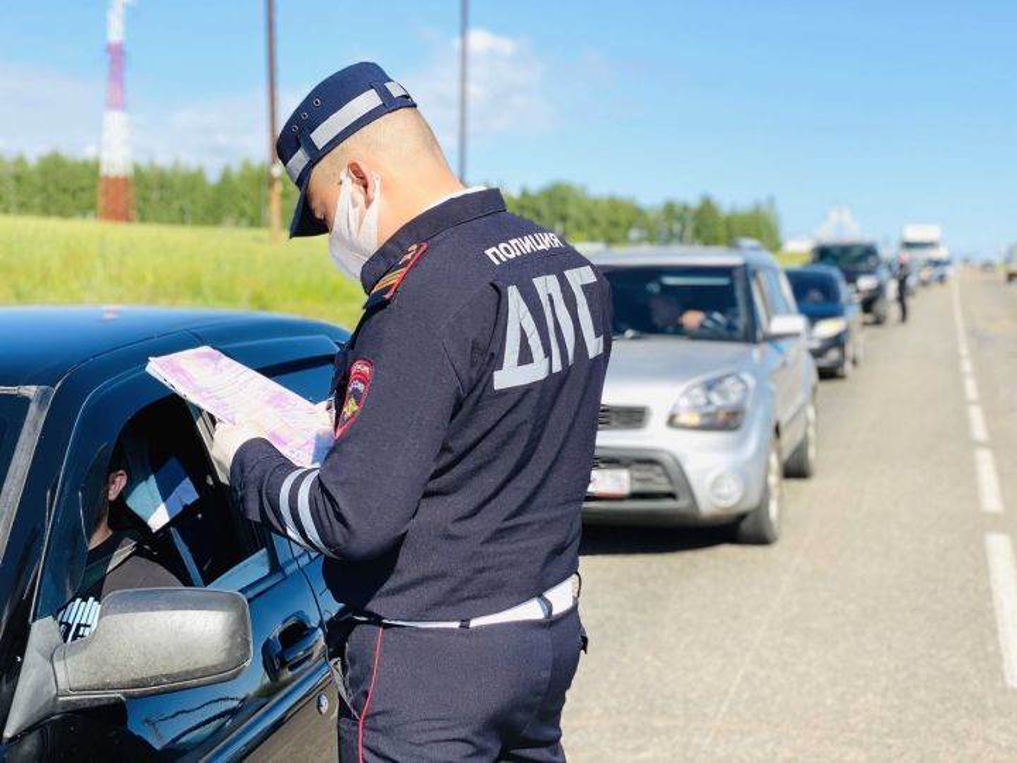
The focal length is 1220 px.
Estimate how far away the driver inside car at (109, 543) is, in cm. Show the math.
Opposite edges: (116, 451), (181, 587)
True span ≈ 30.8 cm
Apparent span = sqrt((181 - 116)^2 + (587 - 451)^2) = 151 px
Depth = focal length * true span / apparent span = 1220 * 30.8 / 151 = 248.8 cm
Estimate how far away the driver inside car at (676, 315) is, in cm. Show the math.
Opposite edges: (649, 303), (702, 326)
True span ≈ 37.9 cm
Apparent span = sqrt((702 - 649)^2 + (326 - 303)^2) = 58 px
Depth = focal length * true span / apparent span = 1220 * 37.9 / 58 = 797.2 cm
